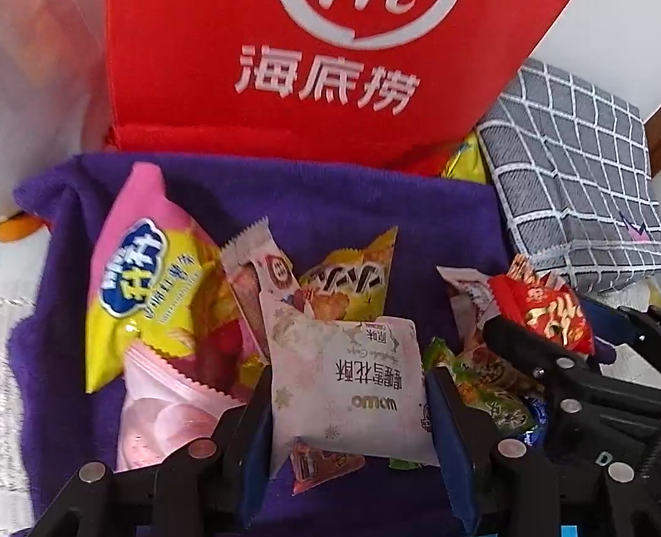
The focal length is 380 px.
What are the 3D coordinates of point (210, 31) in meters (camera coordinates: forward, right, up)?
(0.138, -0.054, 0.103)

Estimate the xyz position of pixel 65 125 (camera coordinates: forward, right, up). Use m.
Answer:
(0.163, -0.148, 0.080)

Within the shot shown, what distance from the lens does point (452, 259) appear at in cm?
24.9

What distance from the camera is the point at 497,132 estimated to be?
0.818 feet

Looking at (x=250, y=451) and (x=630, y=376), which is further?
(x=630, y=376)

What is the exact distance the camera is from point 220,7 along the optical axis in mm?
127

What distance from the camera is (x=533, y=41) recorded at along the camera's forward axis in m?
0.16

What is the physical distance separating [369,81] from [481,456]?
0.577 ft

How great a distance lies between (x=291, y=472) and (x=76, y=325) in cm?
11.8

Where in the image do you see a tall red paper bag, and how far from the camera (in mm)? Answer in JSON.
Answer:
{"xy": [350, 5], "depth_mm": 137}

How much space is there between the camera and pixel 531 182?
0.785ft

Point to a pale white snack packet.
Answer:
[344, 376]

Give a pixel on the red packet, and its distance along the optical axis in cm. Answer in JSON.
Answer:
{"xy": [548, 311], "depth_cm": 15.6}

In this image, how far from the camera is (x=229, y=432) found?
8.1cm

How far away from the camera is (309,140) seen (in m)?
0.21

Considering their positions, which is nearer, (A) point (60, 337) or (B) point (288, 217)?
(A) point (60, 337)

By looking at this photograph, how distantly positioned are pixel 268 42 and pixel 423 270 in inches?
6.38

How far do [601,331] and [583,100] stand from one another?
0.29m

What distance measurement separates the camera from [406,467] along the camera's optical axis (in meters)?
0.17

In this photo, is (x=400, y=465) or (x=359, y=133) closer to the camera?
(x=400, y=465)

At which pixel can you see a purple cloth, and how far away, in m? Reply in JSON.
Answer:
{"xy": [313, 203], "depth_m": 0.226}
